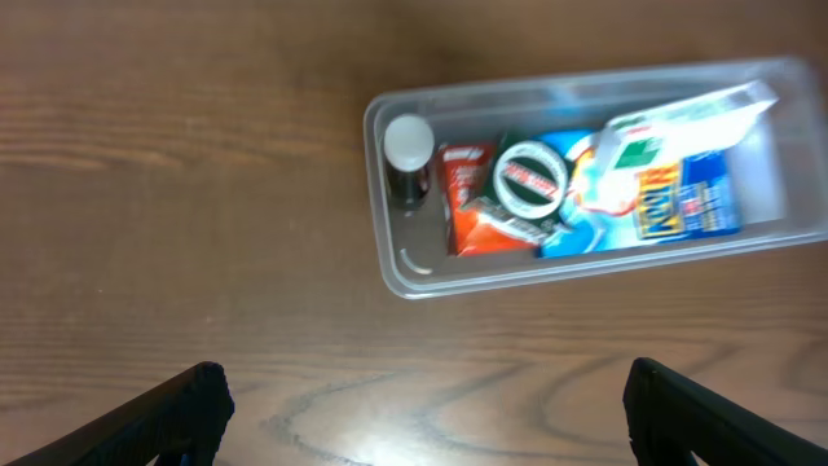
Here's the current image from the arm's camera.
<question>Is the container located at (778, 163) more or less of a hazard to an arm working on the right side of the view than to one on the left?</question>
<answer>more</answer>
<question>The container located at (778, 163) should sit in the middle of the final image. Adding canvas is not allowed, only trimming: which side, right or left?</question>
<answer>left</answer>
